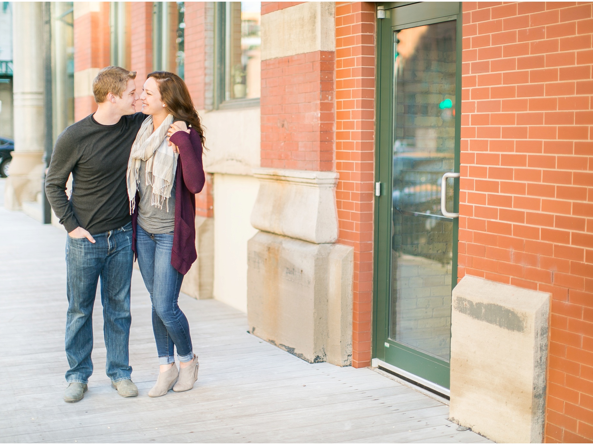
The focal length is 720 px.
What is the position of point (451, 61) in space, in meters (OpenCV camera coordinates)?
(0.97, -1.01, 4.49)

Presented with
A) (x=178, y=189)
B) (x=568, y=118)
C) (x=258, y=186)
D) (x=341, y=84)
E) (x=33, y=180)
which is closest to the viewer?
(x=568, y=118)

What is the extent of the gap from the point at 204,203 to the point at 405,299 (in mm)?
3337

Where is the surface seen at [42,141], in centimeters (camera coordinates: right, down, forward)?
(-597, -189, 1678)

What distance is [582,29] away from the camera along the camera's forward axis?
337cm

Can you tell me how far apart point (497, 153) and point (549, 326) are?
0.95 m

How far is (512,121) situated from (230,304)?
425 cm

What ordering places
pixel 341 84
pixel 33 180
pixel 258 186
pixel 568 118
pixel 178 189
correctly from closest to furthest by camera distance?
pixel 568 118 < pixel 178 189 < pixel 341 84 < pixel 258 186 < pixel 33 180

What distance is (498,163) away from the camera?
3882 mm

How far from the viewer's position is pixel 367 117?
5073 millimetres

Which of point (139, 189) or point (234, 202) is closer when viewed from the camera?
point (139, 189)

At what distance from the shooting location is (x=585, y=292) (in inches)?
135

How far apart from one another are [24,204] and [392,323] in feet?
40.6

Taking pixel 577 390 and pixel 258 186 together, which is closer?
pixel 577 390

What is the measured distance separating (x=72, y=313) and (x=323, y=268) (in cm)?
180

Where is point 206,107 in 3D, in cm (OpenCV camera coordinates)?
(-97, -124, 774)

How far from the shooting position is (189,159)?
4262 millimetres

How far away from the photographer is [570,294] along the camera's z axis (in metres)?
3.51

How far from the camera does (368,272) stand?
17.0 feet

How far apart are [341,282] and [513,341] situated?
1.67 metres

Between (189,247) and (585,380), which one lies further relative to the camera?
(189,247)

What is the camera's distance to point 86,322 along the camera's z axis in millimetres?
4566

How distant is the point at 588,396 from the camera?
347 cm
